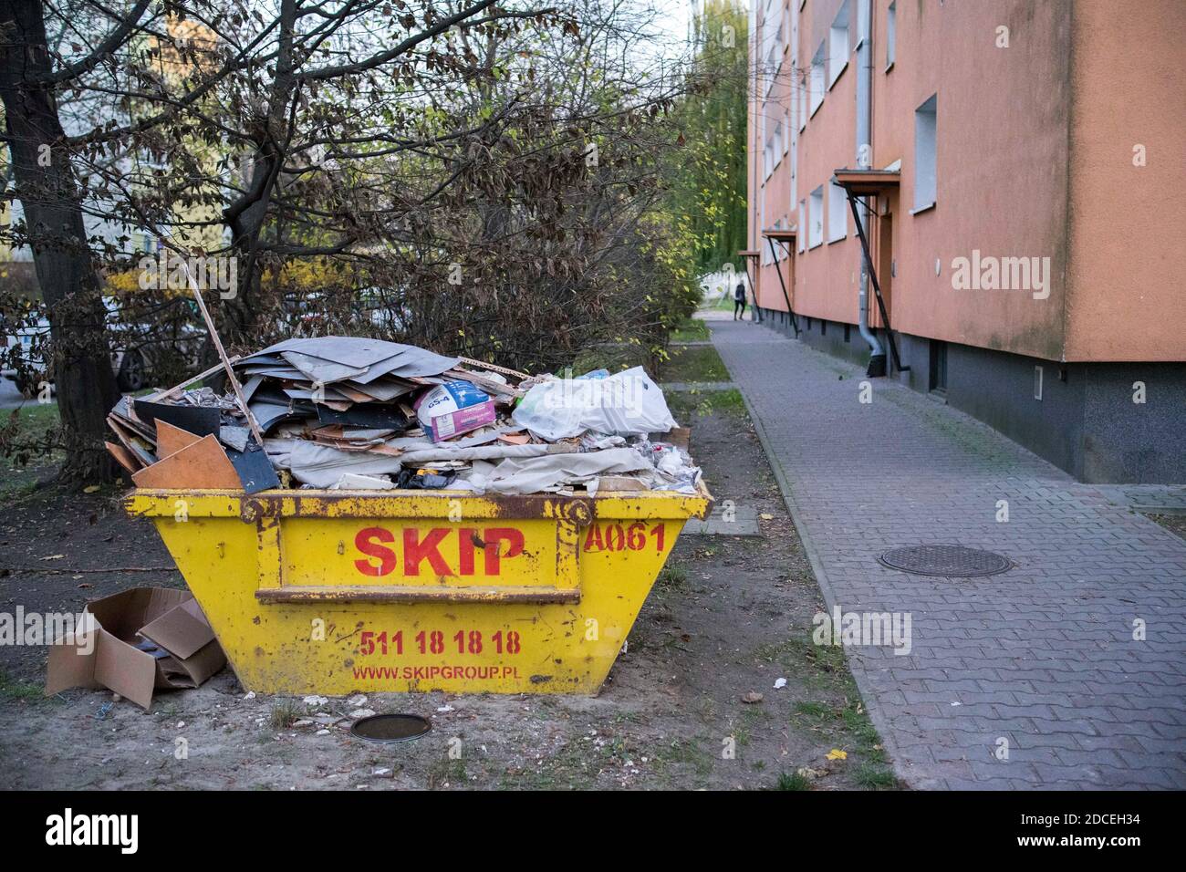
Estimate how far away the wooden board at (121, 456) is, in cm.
489.1
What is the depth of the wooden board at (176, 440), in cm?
470.3
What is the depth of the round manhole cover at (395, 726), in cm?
453.9
